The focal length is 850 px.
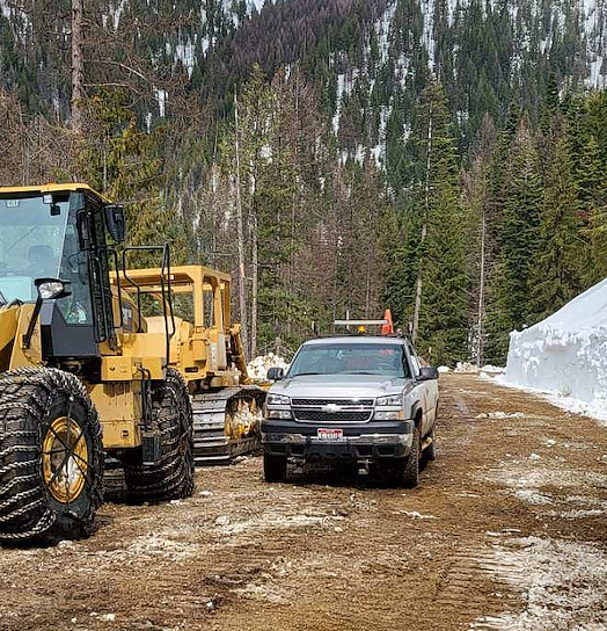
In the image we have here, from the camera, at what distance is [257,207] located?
4219cm

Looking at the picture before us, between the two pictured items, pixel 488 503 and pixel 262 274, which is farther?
pixel 262 274

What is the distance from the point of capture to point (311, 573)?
21.6 feet

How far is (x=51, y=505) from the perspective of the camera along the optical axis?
268 inches

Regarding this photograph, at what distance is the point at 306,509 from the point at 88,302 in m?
3.17

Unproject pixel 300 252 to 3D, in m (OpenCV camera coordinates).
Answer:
(-0.25, -3.67, 50.05)

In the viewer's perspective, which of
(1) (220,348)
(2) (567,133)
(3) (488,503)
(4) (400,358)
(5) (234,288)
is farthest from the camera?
(2) (567,133)

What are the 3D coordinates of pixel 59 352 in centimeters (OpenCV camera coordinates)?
(-242, 36, 827)

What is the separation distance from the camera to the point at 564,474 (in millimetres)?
11154

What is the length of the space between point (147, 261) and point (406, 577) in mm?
14612

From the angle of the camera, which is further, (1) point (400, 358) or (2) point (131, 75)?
(2) point (131, 75)

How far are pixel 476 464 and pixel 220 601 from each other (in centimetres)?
723

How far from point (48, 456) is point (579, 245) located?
47.3 meters

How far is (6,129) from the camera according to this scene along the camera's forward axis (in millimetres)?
23428

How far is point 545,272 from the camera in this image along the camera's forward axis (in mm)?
58303

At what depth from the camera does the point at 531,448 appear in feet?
45.0

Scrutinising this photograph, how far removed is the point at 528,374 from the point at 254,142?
18.4 meters

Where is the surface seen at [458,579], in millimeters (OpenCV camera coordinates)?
(1154, 1989, 6493)

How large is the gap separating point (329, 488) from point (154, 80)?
31.0 feet

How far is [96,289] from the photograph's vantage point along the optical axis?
8834 millimetres

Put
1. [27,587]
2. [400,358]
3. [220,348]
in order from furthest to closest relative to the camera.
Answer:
1. [220,348]
2. [400,358]
3. [27,587]

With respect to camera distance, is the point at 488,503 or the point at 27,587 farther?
the point at 488,503

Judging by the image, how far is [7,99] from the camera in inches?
951
